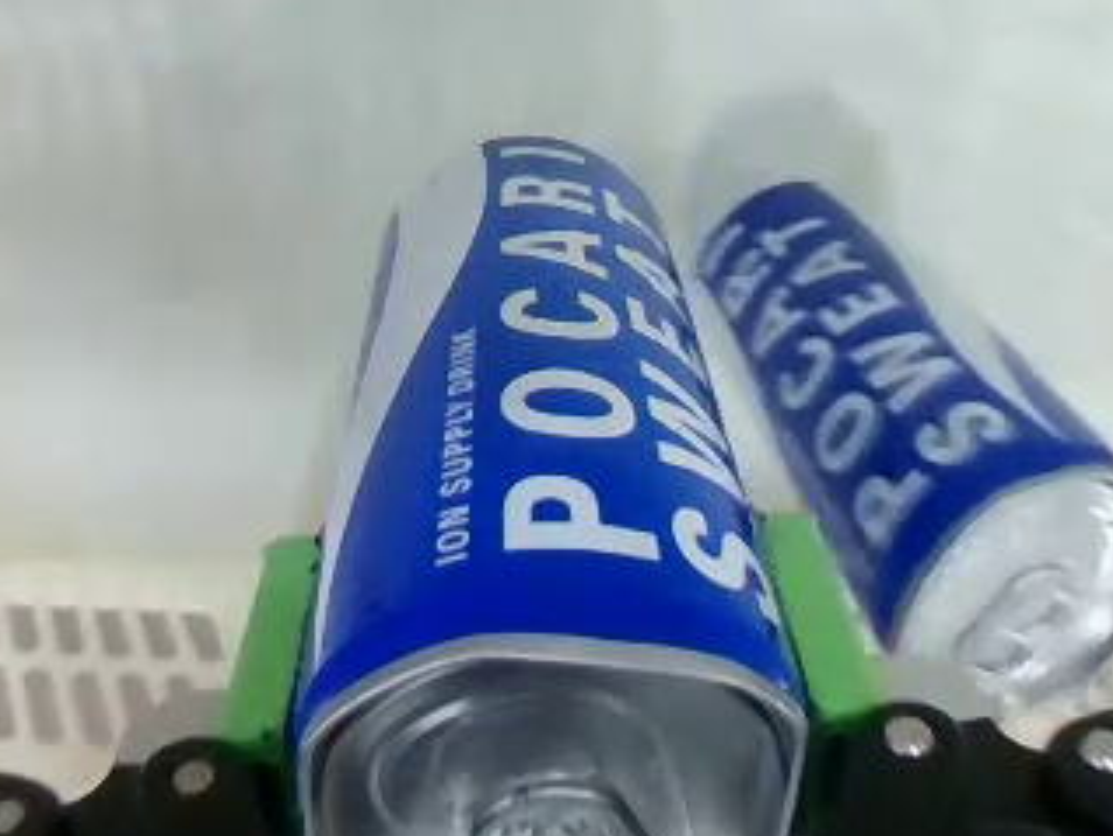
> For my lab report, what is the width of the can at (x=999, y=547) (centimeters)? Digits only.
4.5
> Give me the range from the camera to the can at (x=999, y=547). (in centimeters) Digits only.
18.3
